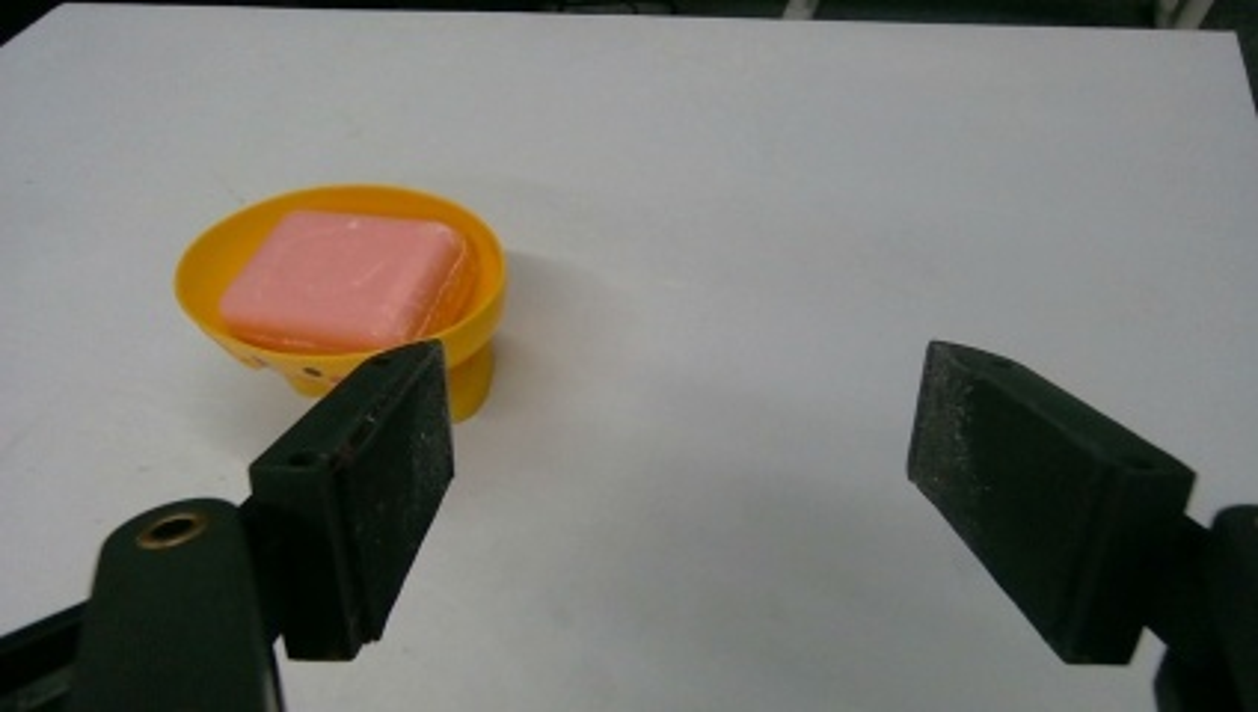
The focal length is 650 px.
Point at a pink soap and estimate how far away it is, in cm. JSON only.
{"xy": [351, 283], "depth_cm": 21.4}
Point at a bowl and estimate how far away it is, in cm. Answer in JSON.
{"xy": [221, 250], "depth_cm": 24.2}
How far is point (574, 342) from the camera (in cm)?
25.4
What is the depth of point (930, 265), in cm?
24.9
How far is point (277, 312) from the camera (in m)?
0.211
